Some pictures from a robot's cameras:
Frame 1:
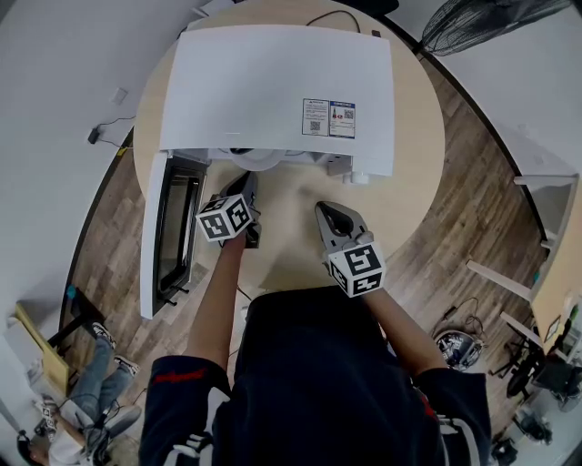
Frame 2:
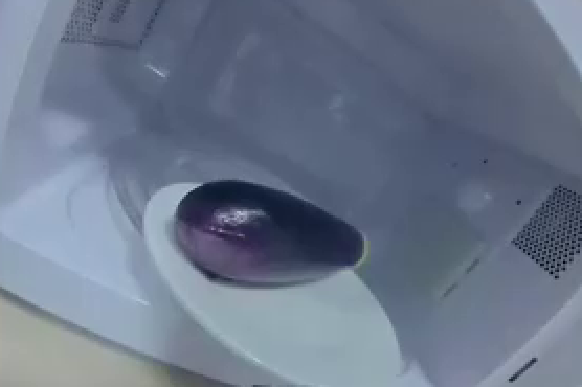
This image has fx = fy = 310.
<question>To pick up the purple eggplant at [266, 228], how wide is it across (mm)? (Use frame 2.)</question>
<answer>46 millimetres</answer>
